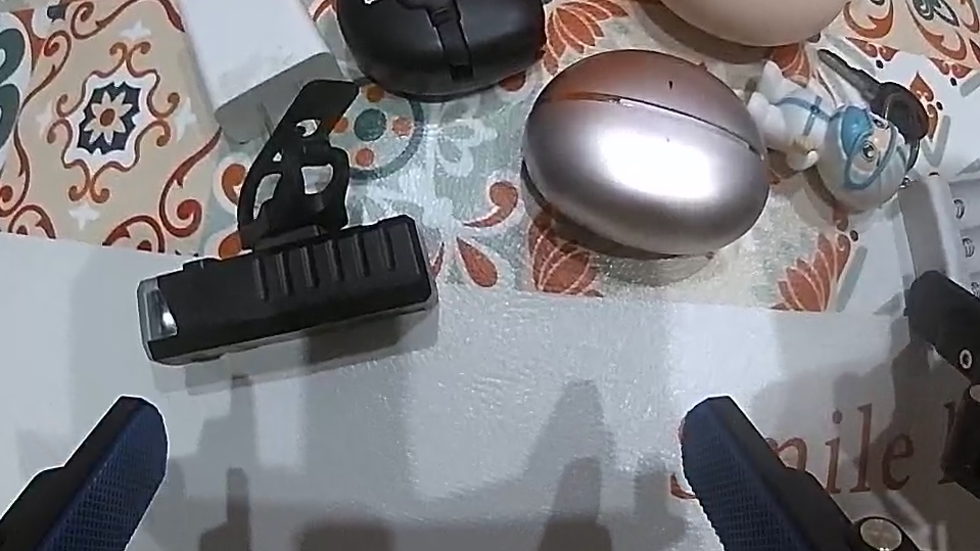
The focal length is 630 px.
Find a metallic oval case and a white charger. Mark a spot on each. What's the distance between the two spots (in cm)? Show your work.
Metallic oval case: at (644, 150), depth ≈ 13.7 cm
White charger: at (252, 35), depth ≈ 16.3 cm
Gap in the image plane ≈ 10.4 cm
Depth gap = 16.3 − 13.7 = 2.6 cm
Distance = √(gap in the image plane² + depth gap²) = √(10.4² + 2.6²) = 10.7 cm
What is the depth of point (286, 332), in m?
0.14
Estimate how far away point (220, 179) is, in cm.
17.8
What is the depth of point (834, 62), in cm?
16.6
